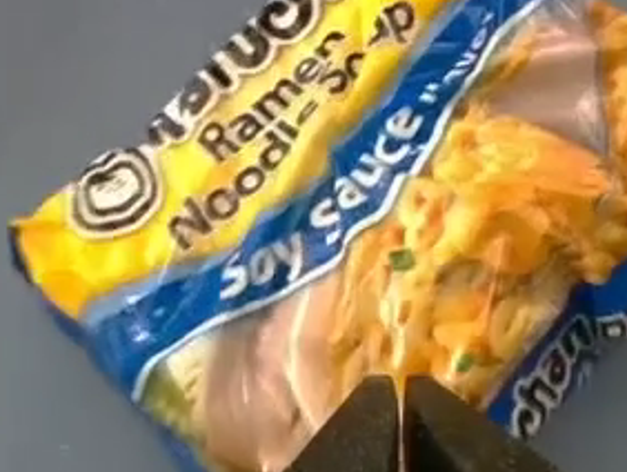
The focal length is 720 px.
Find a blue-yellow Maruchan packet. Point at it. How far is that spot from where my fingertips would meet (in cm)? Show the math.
Where the fingertips would meet: at (400, 406), depth: about 11.0 cm
Blue-yellow Maruchan packet: at (443, 181), depth: about 12.6 cm
Ahead = object depth - fingertip depth = 12.6 - 11.0 = 1.6 cm
Right of the fingertips: about 0.9 cm
Down from the fingertips: about -3.6 cm
Straight-line distance = sqrt(ahead^2 + right^2 + down^2) = sqrt(1.6^2 + 0.9^2 + (-3.6)^2) = 4.0 cm
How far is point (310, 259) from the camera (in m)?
0.126
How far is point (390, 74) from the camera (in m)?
0.136
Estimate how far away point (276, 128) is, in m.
0.137
